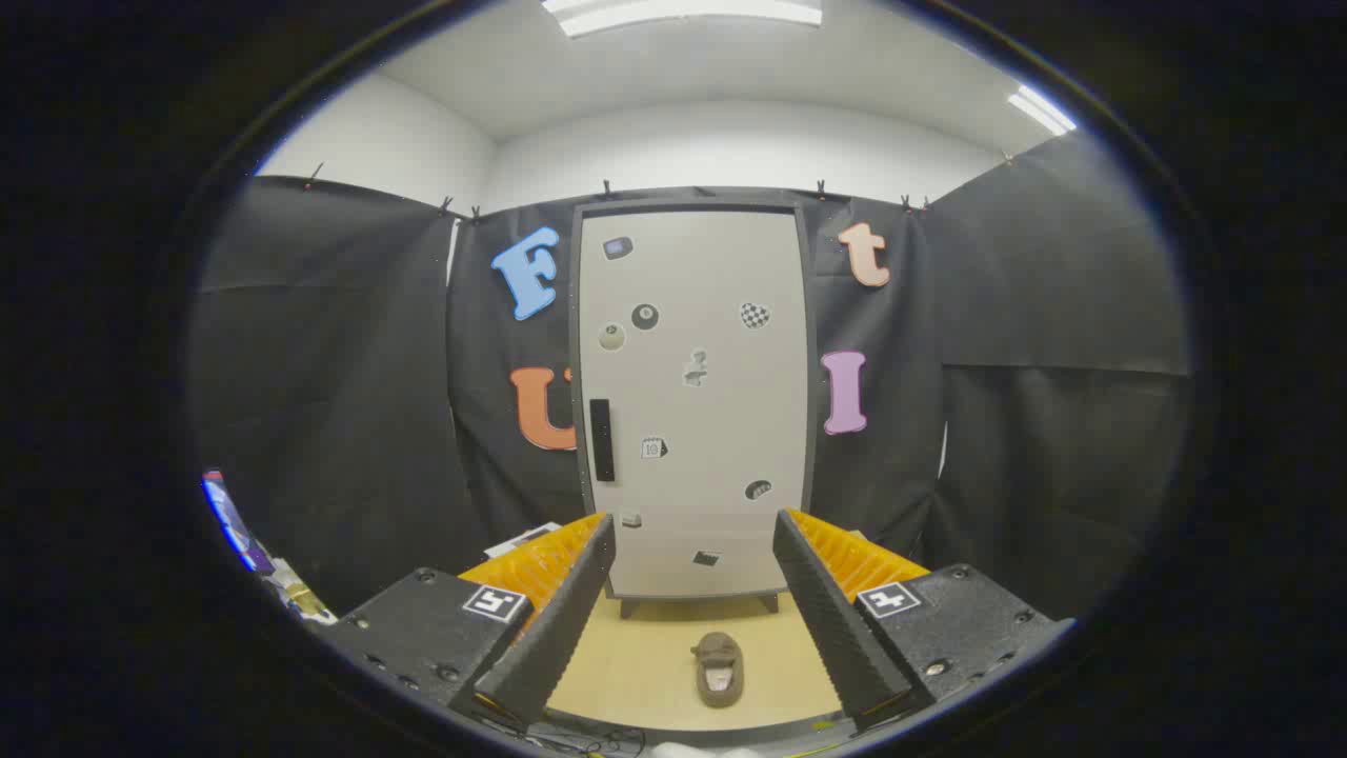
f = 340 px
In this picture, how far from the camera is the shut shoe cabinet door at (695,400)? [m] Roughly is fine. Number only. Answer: 0.53
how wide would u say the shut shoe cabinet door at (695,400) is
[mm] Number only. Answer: 363
